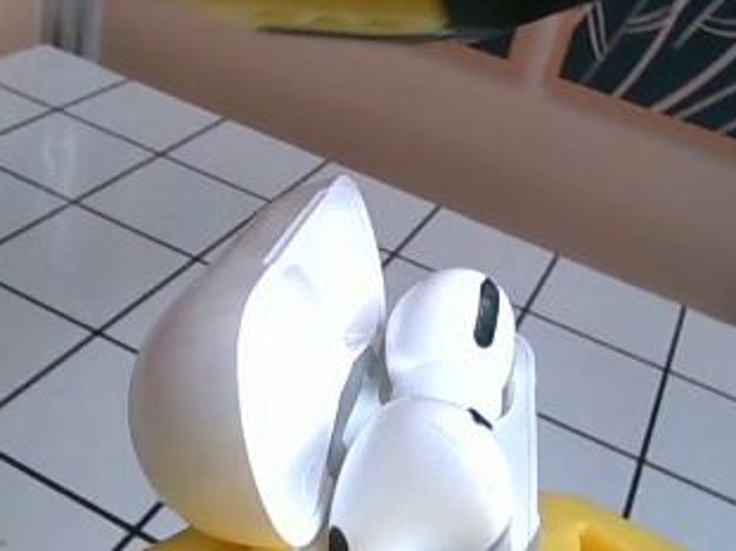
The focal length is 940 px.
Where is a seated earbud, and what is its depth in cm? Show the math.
Position in the image: (424, 495)
Endpoints: (336, 483), (508, 526)
Size in pixels = sqrt((508 - 336)**2 + (526 - 483)**2) = 177 px
Physical size ~ 1.4 cm
Depth = focal length * physical size / size in pixels = 940 * 1.4 / 177 = 7.4 cm
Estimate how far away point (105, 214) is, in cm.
63.0
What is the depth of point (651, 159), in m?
0.73
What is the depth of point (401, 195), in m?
0.74
